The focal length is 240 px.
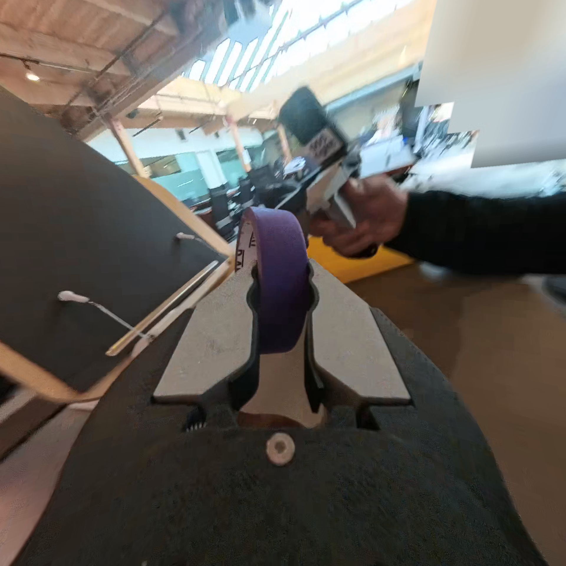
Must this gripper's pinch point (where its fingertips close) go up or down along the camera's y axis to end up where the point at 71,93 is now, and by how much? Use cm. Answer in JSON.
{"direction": "up", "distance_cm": 337.2}

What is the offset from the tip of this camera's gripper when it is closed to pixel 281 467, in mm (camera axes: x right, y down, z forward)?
(0, 52, -105)

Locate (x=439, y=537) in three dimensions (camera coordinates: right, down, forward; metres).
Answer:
(0.026, 0.042, 0.039)

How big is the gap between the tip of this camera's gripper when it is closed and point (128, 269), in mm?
239

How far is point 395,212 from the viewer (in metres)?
0.29

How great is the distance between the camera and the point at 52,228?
26.6 cm

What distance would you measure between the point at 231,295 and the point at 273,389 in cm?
19.4

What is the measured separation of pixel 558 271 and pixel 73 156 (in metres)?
0.66

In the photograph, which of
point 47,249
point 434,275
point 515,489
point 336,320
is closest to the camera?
point 336,320

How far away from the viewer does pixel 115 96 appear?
4494 mm

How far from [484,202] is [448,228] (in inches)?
2.00

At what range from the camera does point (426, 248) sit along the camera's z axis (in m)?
0.31

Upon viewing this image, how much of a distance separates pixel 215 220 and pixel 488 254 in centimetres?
281.1

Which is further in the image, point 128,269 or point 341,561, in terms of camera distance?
point 128,269

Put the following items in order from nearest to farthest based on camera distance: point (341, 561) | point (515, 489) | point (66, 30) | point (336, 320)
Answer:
point (341, 561) → point (336, 320) → point (515, 489) → point (66, 30)

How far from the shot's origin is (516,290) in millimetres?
275

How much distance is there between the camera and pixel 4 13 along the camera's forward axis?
2753 millimetres

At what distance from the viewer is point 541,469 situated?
0.14 m

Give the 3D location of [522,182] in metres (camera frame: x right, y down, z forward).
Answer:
(2.606, -1.098, 2.583)

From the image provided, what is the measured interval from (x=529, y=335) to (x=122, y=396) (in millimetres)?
316

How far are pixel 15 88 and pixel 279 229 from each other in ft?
20.47

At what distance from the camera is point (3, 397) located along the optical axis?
1135mm

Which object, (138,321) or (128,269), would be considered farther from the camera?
(128,269)

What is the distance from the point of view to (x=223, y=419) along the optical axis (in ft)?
0.19

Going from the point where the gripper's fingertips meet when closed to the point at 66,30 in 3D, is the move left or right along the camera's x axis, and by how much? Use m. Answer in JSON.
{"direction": "left", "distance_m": 2.951}

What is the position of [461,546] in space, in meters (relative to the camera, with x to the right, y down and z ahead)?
(0.029, 0.043, 0.038)
